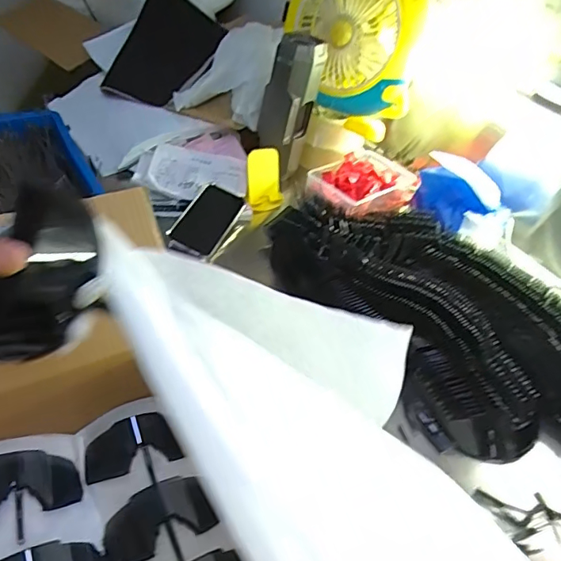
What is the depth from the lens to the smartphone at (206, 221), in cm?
77.0
